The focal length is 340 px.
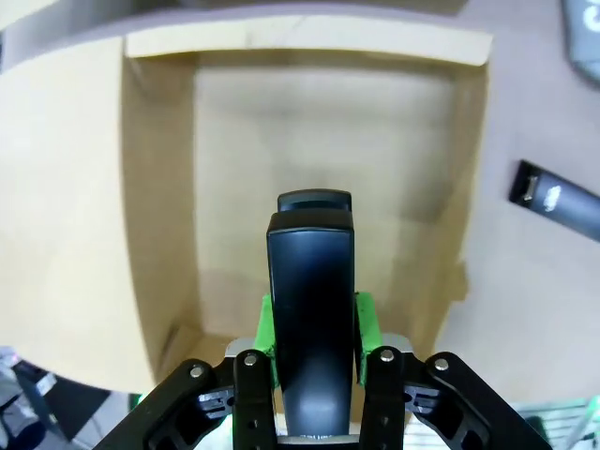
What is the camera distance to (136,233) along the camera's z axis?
0.632 feet

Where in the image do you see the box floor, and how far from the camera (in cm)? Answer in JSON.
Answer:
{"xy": [320, 130], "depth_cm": 22.3}

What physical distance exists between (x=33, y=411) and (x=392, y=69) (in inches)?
86.15

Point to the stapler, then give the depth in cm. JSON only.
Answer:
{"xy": [310, 282], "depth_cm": 10.6}

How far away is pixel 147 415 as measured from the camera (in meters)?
0.084

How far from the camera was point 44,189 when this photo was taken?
0.176 meters

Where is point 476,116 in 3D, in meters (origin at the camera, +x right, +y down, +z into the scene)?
(0.086, -0.056, 0.144)

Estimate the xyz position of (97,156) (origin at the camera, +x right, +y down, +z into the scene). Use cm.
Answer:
(-11.3, -4.3, 16.7)

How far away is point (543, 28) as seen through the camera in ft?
0.543

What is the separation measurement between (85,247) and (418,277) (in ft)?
0.759

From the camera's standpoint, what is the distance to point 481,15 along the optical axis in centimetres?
17.4

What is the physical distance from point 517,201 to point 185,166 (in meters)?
0.233

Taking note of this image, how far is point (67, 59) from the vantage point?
0.488ft

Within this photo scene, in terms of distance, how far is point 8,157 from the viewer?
172 millimetres

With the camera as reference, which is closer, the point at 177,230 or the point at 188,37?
the point at 188,37

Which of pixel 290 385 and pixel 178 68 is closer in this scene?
pixel 290 385

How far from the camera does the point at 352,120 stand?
216mm

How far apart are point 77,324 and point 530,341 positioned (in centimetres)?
36.9
